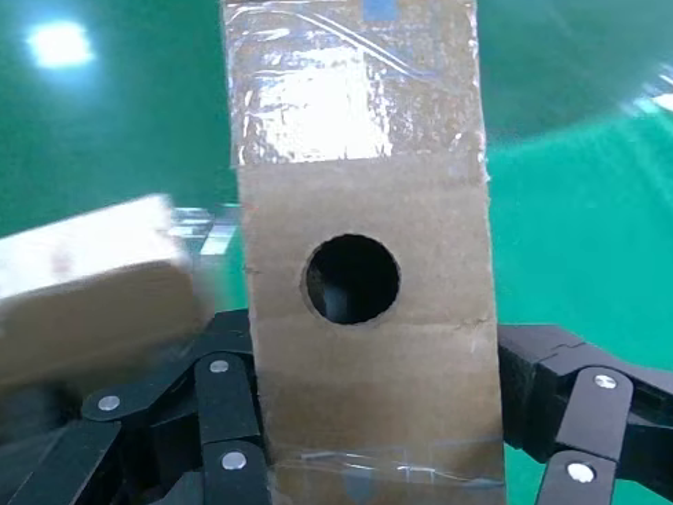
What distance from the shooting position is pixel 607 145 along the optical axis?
0.691 meters

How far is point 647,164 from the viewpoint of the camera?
0.690m

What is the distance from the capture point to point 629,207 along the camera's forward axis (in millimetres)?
670

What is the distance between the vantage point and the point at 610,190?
673 mm

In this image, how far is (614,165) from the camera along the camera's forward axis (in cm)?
68.4

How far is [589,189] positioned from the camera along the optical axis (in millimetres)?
670

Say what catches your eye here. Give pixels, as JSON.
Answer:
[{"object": "box", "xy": [357, 152]}]

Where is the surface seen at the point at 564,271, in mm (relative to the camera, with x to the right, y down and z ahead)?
(239, 21, 637)

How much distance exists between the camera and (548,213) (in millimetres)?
655

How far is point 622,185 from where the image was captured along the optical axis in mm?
677
